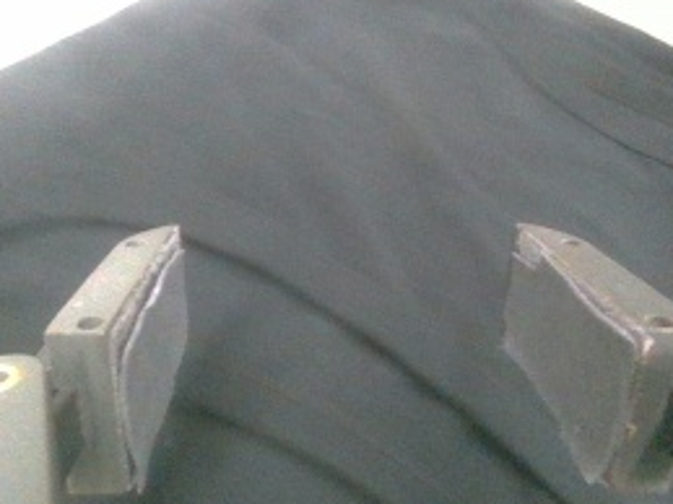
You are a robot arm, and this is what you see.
(1) Which is the more faraway one, point column 63, row 435 or point column 307, row 411?
[a] point column 63, row 435 [b] point column 307, row 411
Solution: [b] point column 307, row 411
(2) How far is point column 219, row 437 from me, looking through this camera?
[a] 7 centimeters [b] 35 centimeters [c] 16 centimeters
Solution: [c] 16 centimeters
(3) Would you say point column 100, row 175 lies more than 10 centimeters from where the camera is?
[a] No [b] Yes
Solution: [b] Yes
(4) How far does point column 513, row 380 sit from point column 596, row 258?
[a] 7 centimeters [b] 12 centimeters
Solution: [b] 12 centimeters
